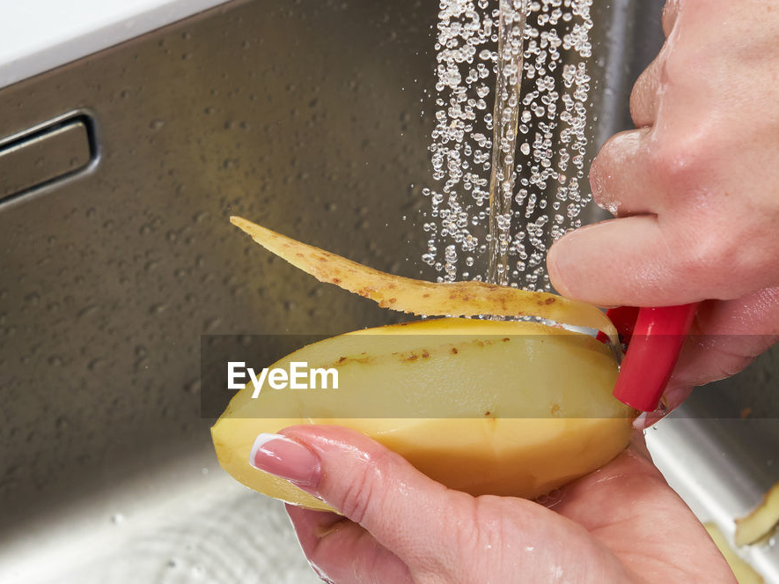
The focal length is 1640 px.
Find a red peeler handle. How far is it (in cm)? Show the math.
Position in the image: (650, 351)
Endpoints: (634, 406), (664, 306)
Apparent size = √((664 − 634)² + (406 − 306)²) = 104 px
True size ≈ 3.0 cm
Depth = focal length × true size / apparent size = 1640 × 3.0 / 104 = 47.3 cm
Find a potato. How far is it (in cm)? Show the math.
Position in the image: (449, 404)
Endpoints: (222, 414), (628, 407)
Apparent size = √((628 − 222)² + (414 − 407)²) = 406 px
True size ≈ 11.9 cm
Depth = focal length × true size / apparent size = 1640 × 11.9 / 406 = 48.1 cm
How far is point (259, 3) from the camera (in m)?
0.585
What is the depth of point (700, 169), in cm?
42.9
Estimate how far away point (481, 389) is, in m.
0.476
